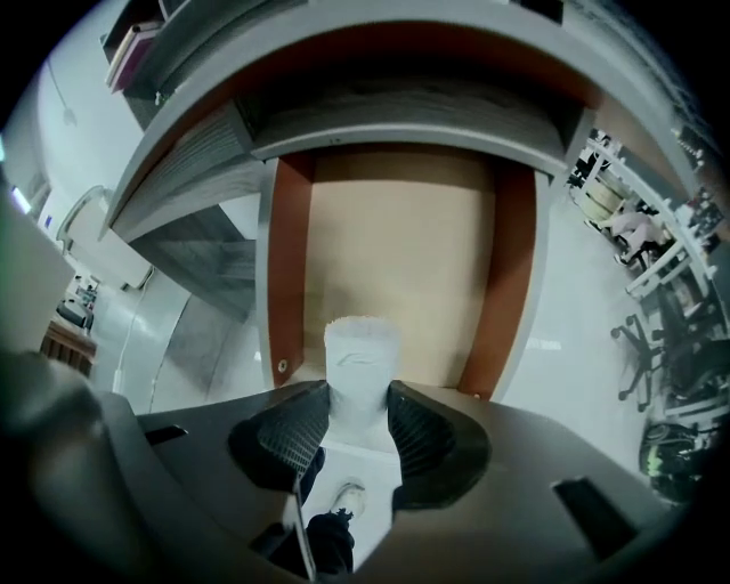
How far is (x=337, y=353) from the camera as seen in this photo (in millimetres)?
90

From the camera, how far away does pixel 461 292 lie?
0.462ft

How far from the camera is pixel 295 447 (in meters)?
0.063

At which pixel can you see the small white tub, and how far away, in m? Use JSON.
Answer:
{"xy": [361, 363], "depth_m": 0.088}

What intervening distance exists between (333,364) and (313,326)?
86 mm

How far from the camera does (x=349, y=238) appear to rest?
14.7cm

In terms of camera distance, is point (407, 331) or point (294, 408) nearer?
point (294, 408)

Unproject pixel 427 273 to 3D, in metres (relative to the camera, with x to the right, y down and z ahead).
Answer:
(0.053, -0.019, 0.143)

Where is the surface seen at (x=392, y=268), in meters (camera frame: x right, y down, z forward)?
(0.024, -0.023, 0.147)

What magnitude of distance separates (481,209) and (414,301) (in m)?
0.102

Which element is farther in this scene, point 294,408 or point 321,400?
point 321,400

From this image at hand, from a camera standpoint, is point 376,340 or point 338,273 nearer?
point 376,340

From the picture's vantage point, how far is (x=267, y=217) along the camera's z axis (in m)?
0.103

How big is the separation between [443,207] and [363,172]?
75mm

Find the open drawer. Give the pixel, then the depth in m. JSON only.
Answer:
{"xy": [399, 251], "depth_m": 0.143}

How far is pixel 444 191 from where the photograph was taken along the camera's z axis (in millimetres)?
125

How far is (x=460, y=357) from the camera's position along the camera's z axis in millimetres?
152

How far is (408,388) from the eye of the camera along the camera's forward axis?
0.089 m

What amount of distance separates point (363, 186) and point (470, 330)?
16.3 cm
